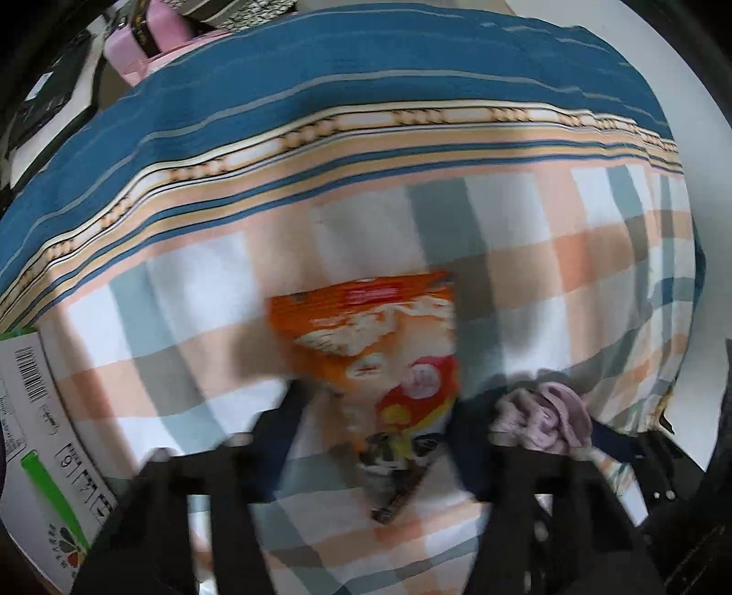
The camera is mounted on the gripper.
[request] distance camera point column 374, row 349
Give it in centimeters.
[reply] 9.0 cm.
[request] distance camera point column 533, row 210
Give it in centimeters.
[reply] 11.9 cm.
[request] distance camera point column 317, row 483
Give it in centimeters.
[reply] 12.6 cm.
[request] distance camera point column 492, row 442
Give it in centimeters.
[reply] 7.4 cm.
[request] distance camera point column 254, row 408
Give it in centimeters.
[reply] 11.3 cm.
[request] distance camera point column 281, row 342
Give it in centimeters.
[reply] 11.1 cm.
